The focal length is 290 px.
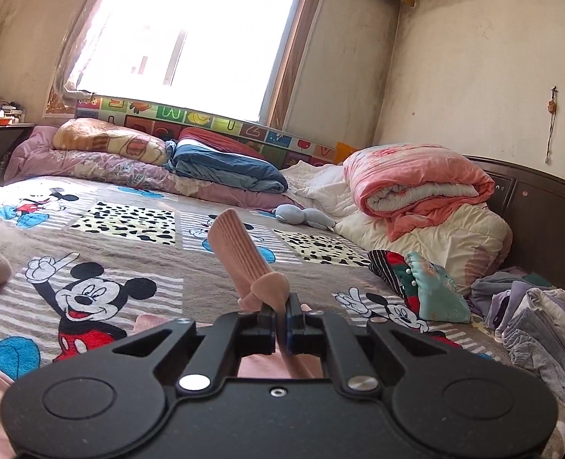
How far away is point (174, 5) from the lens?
1302mm

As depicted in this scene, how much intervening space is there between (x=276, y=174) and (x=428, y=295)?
0.954 m

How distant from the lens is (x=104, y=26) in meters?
1.099

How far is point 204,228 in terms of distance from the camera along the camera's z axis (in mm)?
794

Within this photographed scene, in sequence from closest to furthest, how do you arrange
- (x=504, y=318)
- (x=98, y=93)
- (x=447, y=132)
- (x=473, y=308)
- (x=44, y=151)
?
(x=504, y=318) < (x=473, y=308) < (x=44, y=151) < (x=98, y=93) < (x=447, y=132)

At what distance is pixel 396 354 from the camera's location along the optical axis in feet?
0.227

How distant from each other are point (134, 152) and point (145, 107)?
1.417ft

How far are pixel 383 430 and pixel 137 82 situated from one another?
186.1 cm

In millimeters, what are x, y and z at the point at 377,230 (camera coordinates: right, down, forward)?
(352, 3, 1017)

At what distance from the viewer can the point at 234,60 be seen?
1.608 m

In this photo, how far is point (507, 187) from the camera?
3.166 ft

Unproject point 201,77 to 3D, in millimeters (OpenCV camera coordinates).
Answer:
(-508, -966, 1567)

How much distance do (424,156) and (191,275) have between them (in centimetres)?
95.7

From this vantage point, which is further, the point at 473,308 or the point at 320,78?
the point at 320,78

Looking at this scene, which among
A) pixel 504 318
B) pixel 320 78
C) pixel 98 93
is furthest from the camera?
pixel 320 78

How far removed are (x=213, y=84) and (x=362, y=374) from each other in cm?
188.4

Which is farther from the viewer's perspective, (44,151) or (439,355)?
(44,151)

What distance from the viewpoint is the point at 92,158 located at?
3.257ft

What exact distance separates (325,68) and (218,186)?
1.185 meters

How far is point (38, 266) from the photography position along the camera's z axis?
341mm

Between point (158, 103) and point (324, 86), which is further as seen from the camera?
point (324, 86)

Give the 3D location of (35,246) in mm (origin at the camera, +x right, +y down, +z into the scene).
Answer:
(-471, 31, 390)

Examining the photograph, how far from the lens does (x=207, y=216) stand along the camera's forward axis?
36.17 inches
